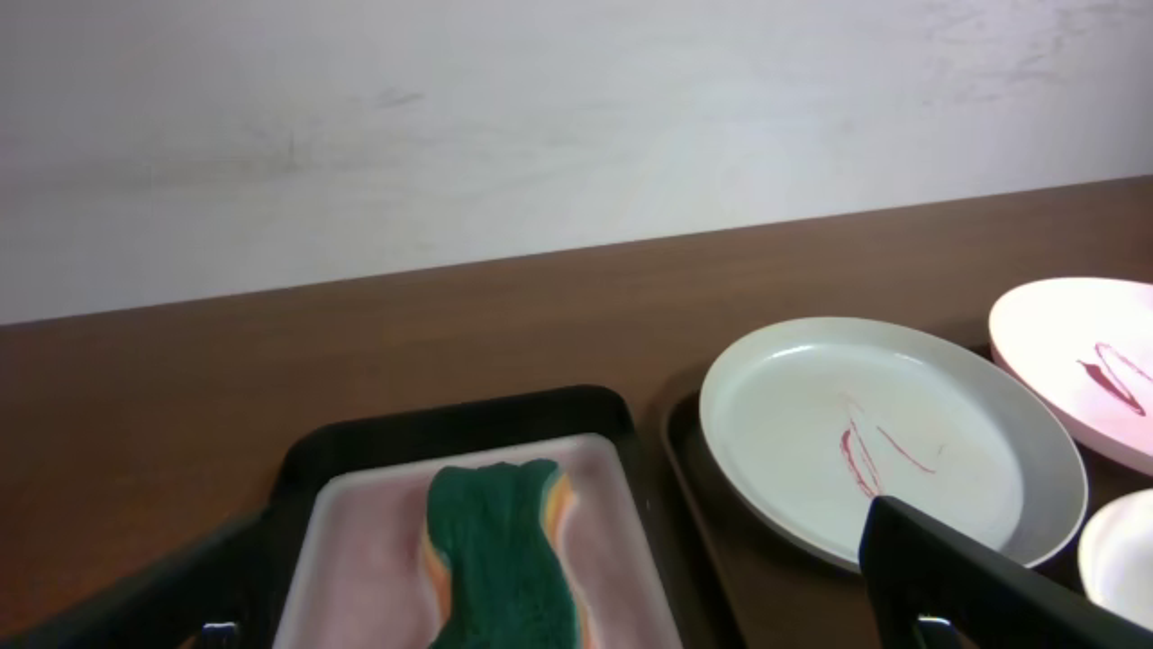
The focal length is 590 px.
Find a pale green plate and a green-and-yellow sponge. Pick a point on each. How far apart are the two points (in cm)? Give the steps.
Pale green plate: at (894, 435), depth ~ 33.3 cm
Green-and-yellow sponge: at (505, 554), depth ~ 25.8 cm
Difference across the image ~ 21.6 cm
Depth difference = 33.3 - 25.8 = 7.5 cm
Distance = sqrt(difference across the image**2 + depth difference**2) = sqrt(21.6**2 + 7.5**2) = 22.9 cm
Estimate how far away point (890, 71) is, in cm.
60.1
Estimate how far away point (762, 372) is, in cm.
37.1
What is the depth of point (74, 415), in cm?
42.9
